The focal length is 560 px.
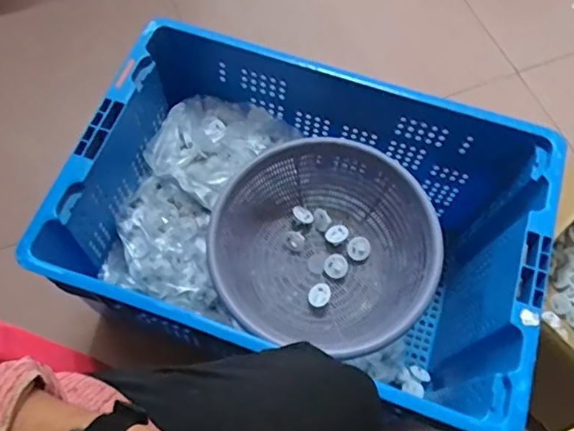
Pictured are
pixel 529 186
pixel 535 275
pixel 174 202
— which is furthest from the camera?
pixel 174 202

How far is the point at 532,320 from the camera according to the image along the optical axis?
0.626 meters

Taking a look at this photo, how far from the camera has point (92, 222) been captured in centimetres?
73.3

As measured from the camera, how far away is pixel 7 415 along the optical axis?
12.07 inches

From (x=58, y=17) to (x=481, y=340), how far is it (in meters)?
1.137

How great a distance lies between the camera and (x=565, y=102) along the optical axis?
1133 mm

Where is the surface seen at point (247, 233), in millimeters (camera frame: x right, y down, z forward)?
(-59, 26, 820)

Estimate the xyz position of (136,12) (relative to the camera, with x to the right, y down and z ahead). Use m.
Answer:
(-0.370, -0.498, 1.347)

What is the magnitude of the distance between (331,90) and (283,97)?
0.075 metres

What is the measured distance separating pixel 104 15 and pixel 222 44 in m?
0.672

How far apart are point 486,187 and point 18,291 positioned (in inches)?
32.53

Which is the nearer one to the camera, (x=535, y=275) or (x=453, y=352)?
(x=535, y=275)

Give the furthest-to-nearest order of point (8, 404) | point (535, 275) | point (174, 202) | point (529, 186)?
point (174, 202) > point (529, 186) > point (535, 275) > point (8, 404)

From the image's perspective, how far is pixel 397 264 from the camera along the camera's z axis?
824mm

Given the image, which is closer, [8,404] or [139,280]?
[8,404]

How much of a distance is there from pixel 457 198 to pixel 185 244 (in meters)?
0.445

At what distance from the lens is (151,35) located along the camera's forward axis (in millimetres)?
764

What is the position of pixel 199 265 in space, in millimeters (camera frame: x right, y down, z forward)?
(-127, 73, 805)

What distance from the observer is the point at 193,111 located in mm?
817

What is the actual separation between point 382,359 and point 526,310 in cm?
24.5

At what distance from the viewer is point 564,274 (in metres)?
0.953

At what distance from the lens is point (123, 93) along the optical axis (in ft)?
2.398
